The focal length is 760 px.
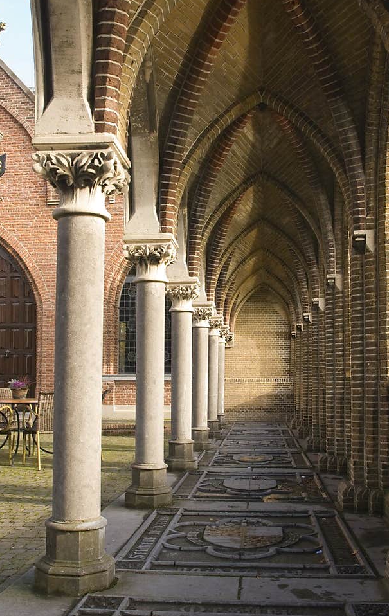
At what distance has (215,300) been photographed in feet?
69.6

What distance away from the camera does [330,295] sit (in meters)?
14.7

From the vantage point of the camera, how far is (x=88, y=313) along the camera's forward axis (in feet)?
20.3

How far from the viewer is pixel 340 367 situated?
44.1 feet

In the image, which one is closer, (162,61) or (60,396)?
(60,396)

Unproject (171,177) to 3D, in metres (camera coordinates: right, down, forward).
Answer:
(-0.32, -1.78, 10.34)

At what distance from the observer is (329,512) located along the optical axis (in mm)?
9166

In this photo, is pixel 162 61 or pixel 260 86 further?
pixel 260 86

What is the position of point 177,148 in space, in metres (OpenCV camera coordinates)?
(-0.24, -2.17, 10.29)

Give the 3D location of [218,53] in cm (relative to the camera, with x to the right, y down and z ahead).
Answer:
(32, -339, 999)

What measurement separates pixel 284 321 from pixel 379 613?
26.5 meters

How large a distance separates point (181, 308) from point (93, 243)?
22.8 ft

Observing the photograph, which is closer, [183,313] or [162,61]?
[162,61]

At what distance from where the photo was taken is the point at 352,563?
681cm

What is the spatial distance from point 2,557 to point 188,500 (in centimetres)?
341

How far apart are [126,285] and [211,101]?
35.1ft

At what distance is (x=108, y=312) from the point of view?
2117 centimetres

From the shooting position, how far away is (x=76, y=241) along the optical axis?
6.21 m

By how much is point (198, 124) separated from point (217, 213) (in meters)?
5.70

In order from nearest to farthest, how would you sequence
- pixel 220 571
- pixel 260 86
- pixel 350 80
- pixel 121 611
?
pixel 121 611, pixel 220 571, pixel 350 80, pixel 260 86

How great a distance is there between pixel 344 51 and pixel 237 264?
598 inches

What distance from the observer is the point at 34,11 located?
6.19 meters

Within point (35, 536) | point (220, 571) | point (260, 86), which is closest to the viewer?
point (220, 571)
